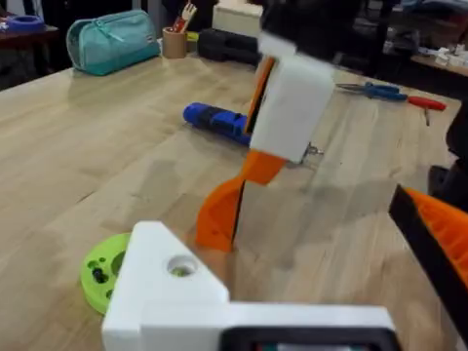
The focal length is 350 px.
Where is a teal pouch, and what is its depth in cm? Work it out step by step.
Position in the image: (110, 41)
Opposite edges: (67, 51), (155, 35)
Span in pixels = sqrt((155 - 67)^2 + (51 - 35)^2) = 89 px
Actual span ≈ 20.1 cm
Distance from the camera = focal length * actual span / span in pixels = 350 * 20.1 / 89 = 79.0 cm
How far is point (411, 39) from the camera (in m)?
1.74
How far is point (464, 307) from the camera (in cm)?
11.3
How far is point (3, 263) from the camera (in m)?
0.34
